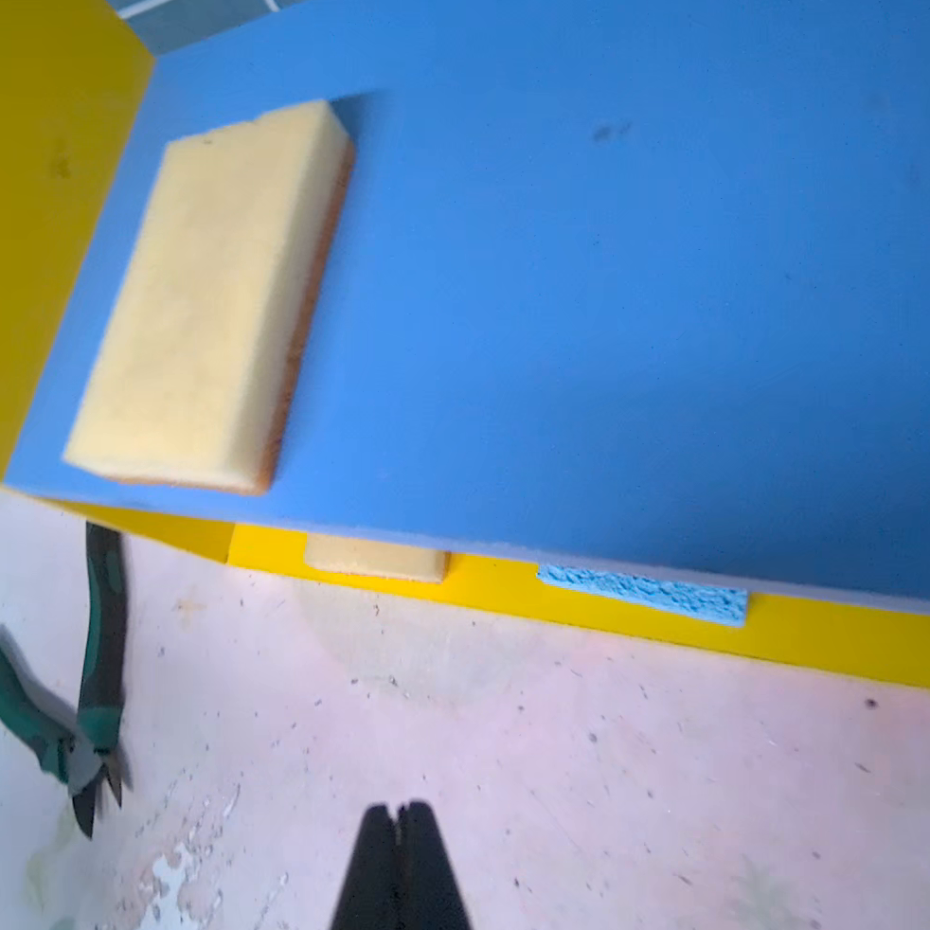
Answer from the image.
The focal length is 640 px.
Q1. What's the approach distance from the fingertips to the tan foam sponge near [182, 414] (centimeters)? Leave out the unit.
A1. 10.9

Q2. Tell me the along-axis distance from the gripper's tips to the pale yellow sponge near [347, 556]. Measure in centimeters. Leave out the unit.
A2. 18.7

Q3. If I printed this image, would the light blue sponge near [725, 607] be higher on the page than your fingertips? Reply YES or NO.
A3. YES.

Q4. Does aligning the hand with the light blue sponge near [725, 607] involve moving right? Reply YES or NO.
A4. YES.

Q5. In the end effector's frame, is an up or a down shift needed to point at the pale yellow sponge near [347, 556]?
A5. down

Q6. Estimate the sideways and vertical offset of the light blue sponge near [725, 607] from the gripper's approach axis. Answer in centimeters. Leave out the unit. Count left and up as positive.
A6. [-12.2, -5.7]

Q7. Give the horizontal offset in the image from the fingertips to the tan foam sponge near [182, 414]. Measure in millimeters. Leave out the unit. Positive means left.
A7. +57

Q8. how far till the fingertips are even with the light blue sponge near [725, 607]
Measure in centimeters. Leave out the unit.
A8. 12.1

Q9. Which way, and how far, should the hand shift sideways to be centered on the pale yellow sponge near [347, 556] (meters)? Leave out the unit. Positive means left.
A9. +0.017

